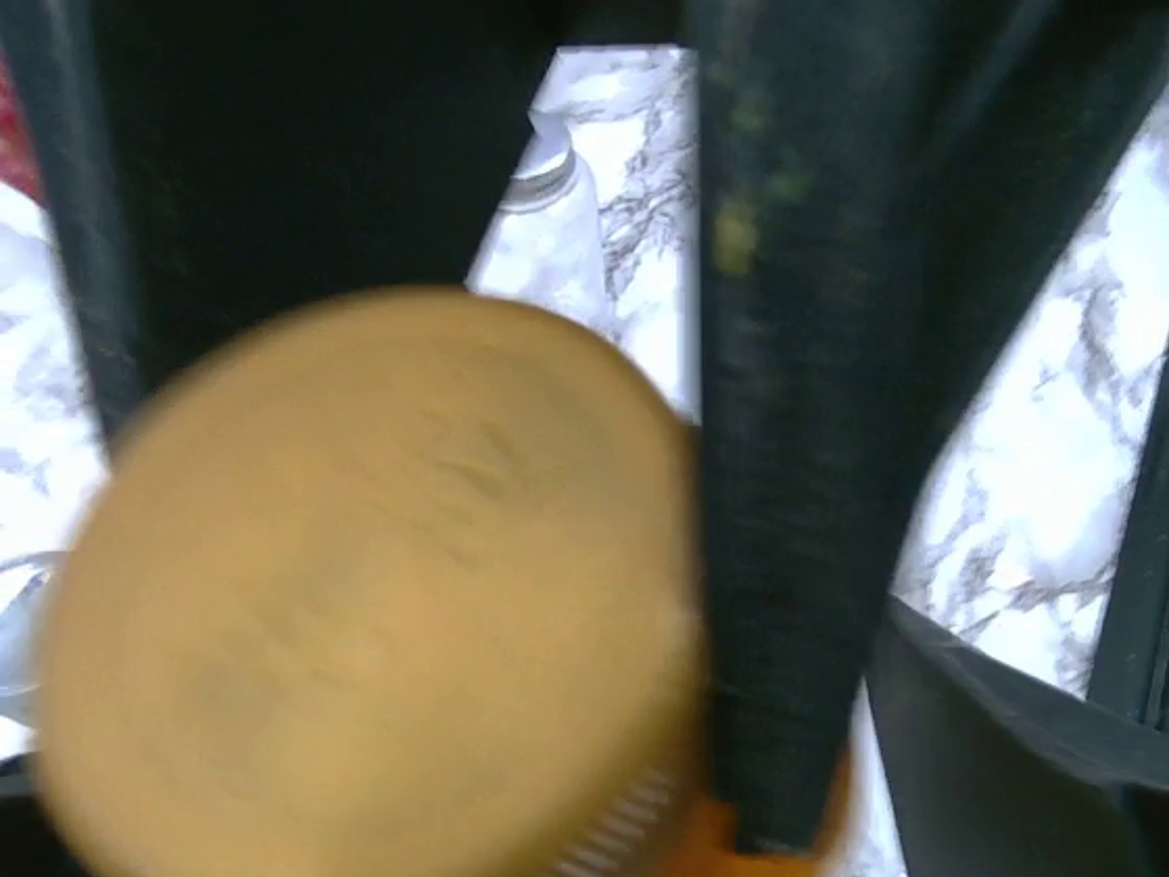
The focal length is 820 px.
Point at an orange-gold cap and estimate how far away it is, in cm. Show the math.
Location: (372, 652)
Opposite edges: (46, 624), (700, 624)
Size in pixels = 700 - 46 = 654 px
True size ≈ 3.5 cm
Depth = focal length * true size / size in pixels = 820 * 3.5 / 654 = 4.4 cm
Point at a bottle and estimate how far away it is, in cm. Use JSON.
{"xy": [539, 255], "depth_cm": 50.1}
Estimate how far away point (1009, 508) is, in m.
0.429
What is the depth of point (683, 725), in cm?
4.3
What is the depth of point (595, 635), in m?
0.041
